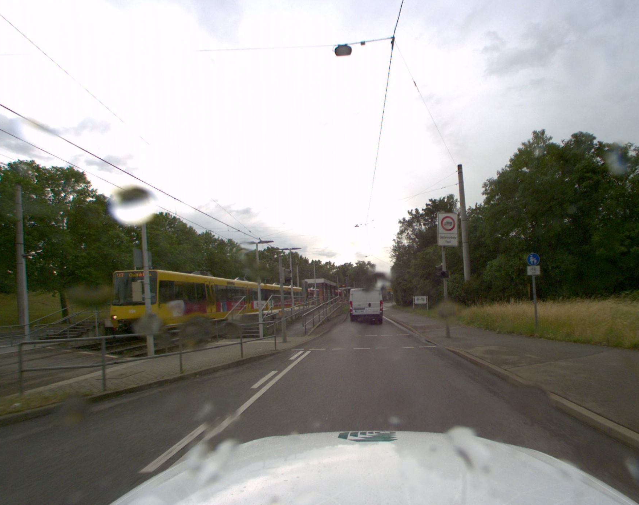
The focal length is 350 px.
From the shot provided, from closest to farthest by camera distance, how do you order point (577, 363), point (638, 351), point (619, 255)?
point (577, 363) → point (638, 351) → point (619, 255)

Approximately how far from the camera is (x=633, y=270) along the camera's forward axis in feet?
60.2

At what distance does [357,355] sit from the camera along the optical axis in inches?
354

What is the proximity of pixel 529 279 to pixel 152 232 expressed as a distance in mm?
47539

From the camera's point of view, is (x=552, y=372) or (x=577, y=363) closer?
(x=552, y=372)

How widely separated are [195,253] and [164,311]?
148 feet

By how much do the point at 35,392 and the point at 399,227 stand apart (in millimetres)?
39579

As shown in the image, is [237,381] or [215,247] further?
[215,247]

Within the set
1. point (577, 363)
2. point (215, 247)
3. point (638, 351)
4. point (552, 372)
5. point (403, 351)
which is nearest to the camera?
point (552, 372)

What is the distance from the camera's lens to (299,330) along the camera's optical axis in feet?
55.2

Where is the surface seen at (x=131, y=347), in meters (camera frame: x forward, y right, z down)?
(14.09, -7.06, 3.63)

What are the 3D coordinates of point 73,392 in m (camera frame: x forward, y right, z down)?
(5.81, -3.80, 2.20)

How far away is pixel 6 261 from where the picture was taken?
128 feet

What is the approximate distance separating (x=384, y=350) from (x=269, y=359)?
3172 mm

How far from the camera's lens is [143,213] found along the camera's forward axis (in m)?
10.9

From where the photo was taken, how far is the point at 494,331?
1218cm

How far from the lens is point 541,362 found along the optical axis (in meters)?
6.34

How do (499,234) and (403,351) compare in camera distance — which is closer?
(403,351)

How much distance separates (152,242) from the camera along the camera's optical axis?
5247cm

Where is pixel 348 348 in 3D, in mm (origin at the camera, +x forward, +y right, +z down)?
(10181, 919, 2839)

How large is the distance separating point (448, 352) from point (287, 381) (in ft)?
15.8

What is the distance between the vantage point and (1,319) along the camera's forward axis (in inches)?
1834

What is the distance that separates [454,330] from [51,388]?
1240cm
